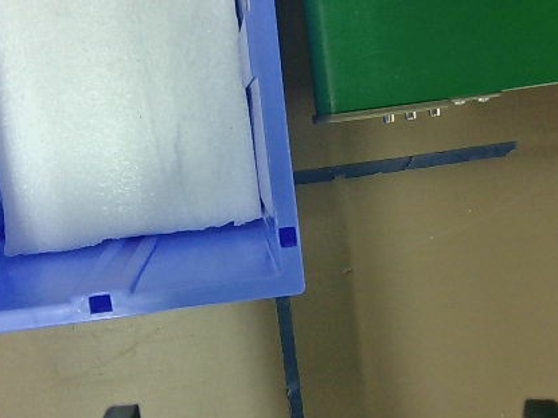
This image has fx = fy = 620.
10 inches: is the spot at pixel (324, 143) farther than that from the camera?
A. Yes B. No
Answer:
A
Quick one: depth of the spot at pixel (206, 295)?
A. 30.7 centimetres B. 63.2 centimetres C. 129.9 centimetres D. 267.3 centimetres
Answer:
A
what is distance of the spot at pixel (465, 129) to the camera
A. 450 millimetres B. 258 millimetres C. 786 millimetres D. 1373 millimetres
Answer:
A
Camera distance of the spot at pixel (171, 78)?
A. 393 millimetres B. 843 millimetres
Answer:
A
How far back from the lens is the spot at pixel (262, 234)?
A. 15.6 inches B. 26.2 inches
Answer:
A
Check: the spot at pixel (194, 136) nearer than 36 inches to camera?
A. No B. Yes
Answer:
B
